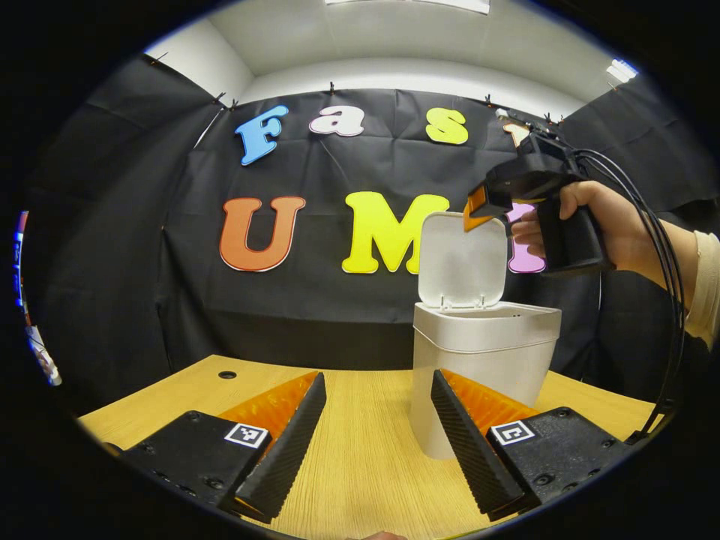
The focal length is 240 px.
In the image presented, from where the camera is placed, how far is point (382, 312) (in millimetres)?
656

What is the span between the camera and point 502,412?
0.256 ft

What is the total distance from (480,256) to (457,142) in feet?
2.124

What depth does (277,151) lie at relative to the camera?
2.418ft

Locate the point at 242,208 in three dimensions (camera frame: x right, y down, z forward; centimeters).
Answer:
(-38.4, -22.6, 69.0)

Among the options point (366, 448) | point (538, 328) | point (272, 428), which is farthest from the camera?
point (366, 448)

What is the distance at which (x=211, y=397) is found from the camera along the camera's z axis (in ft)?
1.181

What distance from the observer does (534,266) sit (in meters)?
0.642

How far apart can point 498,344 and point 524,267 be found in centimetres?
60.6

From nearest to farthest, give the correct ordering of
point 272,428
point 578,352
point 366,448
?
point 272,428
point 366,448
point 578,352

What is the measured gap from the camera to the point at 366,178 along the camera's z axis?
72.5 centimetres

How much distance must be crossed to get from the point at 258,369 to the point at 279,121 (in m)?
0.994

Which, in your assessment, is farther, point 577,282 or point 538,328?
point 577,282

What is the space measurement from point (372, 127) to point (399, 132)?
0.103 metres

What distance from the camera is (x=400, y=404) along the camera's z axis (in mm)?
417

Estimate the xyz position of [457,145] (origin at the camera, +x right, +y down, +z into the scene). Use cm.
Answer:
(35.9, -54.0, 74.3)

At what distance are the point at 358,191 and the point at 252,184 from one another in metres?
0.364

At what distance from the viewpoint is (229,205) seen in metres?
0.680

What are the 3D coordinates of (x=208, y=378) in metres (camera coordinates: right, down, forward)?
(-0.377, 0.294, 0.445)

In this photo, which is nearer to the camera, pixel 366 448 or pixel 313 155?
pixel 366 448

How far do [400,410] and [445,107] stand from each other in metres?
1.202

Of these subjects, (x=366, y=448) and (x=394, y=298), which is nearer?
(x=366, y=448)

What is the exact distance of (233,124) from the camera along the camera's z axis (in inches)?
28.22
